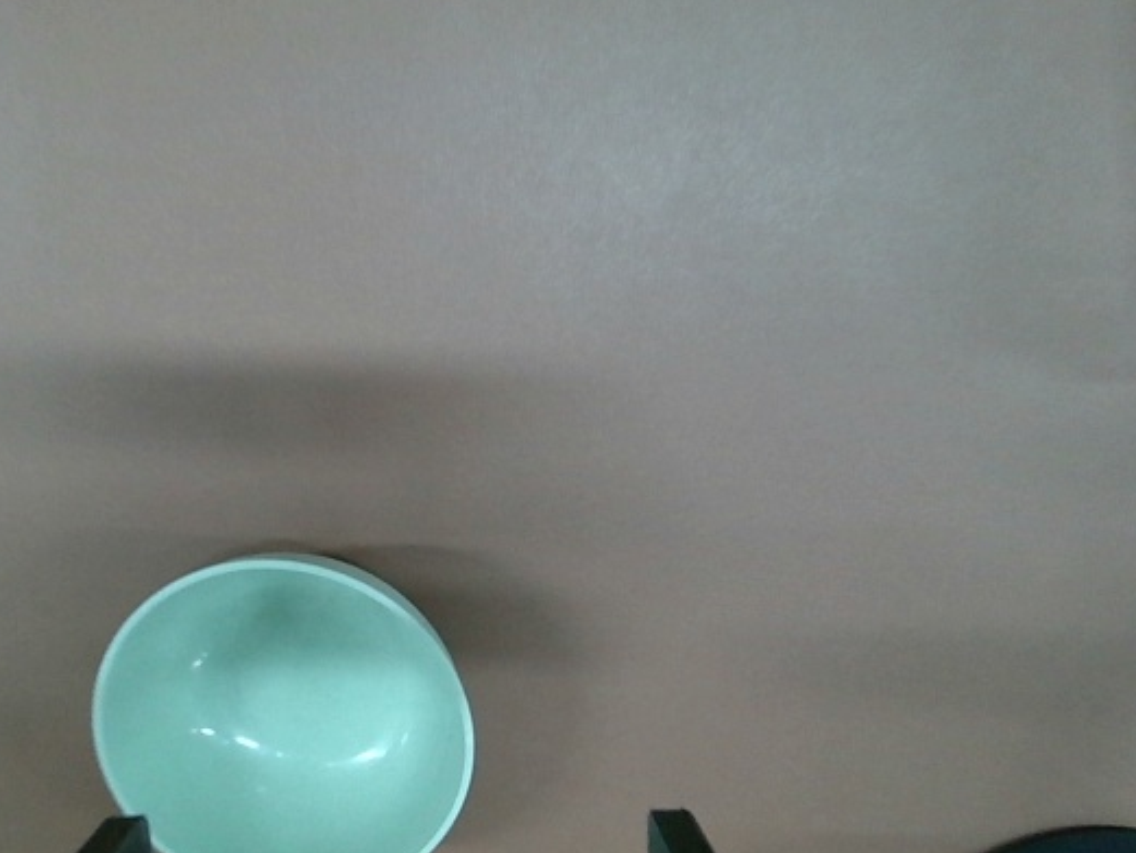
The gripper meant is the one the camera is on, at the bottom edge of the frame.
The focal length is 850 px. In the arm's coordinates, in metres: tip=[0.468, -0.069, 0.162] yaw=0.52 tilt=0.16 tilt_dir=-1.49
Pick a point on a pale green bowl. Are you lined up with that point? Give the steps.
Pale green bowl: pixel (286, 725)
Going straight down, the gripper lands at: (456, 560)
Gap right in the picture ≈ -0.069 m
Gap up in the picture ≈ -0.070 m
Picture right, in the arm's axes = (cos(yaw), sin(yaw)) = (cos(0.52), sin(0.52)) = (0.868, 0.497)
Picture up, in the arm's axes = (-sin(yaw), cos(yaw)) = (-0.497, 0.868)
Move = gap right * picture right + gap up * picture up = -0.069 * (0.868, 0.497) + (-0.070) * (-0.497, 0.868) = (-0.025, -0.095) m
Goal = tip + move = (0.468, -0.069) + (-0.025, -0.095) = (0.443, -0.164) m
Distance to move = sqrt((-0.025)^2 + (-0.095)^2) = 0.098 m
Lined up (within 0.02 m)? 0.098 >= 0.02, so no
